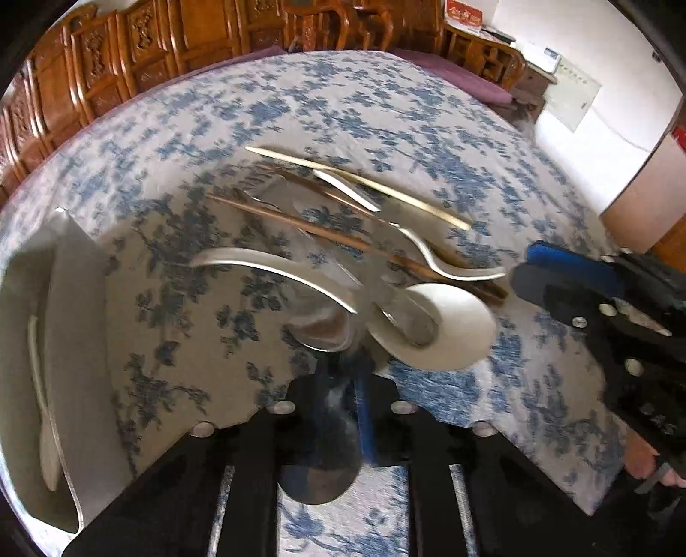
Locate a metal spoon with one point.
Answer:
(320, 467)

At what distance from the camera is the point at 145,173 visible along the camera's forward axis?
0.188 m

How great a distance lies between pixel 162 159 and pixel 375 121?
0.746ft

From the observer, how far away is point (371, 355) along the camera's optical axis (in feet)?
0.436

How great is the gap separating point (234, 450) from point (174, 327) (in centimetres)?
9.3

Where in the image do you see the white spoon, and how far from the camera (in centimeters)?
(437, 330), 13.8 centimeters

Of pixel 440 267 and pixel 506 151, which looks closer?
pixel 440 267

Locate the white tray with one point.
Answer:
(73,274)

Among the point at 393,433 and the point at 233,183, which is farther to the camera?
the point at 233,183

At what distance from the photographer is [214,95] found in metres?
0.266

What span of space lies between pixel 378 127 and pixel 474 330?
8.74 inches

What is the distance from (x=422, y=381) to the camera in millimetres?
130

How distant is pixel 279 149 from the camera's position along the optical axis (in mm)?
204

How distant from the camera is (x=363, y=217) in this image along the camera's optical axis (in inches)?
6.85

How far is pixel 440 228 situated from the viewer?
0.581 ft

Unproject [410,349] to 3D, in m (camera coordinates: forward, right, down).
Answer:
(0.125, 0.033, 0.029)

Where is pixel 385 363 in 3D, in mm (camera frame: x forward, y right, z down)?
(133, 22, 38)

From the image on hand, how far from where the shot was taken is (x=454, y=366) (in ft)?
0.358

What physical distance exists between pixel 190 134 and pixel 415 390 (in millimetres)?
317

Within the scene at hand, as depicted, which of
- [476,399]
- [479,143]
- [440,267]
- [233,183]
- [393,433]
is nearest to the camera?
[393,433]
